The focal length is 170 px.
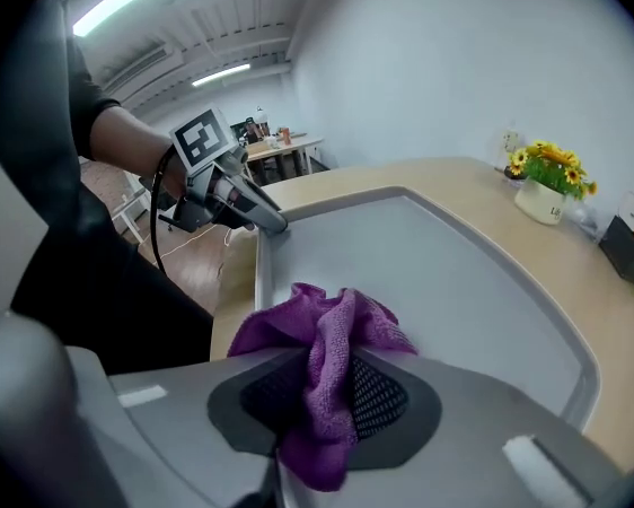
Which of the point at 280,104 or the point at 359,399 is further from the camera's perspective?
the point at 280,104

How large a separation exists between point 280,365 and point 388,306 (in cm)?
10.3

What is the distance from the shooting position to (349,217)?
0.251m

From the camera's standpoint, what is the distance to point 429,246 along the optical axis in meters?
0.177

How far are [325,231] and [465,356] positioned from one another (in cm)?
20.5

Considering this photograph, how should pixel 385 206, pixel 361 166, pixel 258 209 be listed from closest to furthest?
pixel 258 209 → pixel 385 206 → pixel 361 166

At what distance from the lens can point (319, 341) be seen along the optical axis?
3.63 inches

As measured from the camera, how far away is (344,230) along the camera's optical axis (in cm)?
22.7

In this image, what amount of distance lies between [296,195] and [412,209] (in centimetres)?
25.7

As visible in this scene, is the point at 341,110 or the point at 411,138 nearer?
the point at 411,138

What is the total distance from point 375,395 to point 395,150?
4.765 ft

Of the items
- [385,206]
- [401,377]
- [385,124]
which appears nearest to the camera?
[401,377]

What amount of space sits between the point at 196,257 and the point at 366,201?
2.154 meters

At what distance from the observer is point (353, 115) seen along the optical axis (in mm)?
1432

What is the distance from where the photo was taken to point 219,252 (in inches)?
70.63

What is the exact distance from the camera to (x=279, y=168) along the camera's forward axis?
1.523 meters

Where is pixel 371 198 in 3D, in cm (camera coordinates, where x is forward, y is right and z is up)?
(27.5, 9.3, 9.7)

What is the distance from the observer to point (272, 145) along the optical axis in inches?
50.46

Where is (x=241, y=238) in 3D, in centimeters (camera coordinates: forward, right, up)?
(28.4, -13.0, 2.7)

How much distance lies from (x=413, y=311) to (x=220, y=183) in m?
0.248

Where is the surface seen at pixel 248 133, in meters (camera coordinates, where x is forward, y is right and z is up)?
(2.577, -1.229, 2.120)

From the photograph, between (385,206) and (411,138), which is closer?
(385,206)

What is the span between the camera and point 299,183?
45.9 centimetres
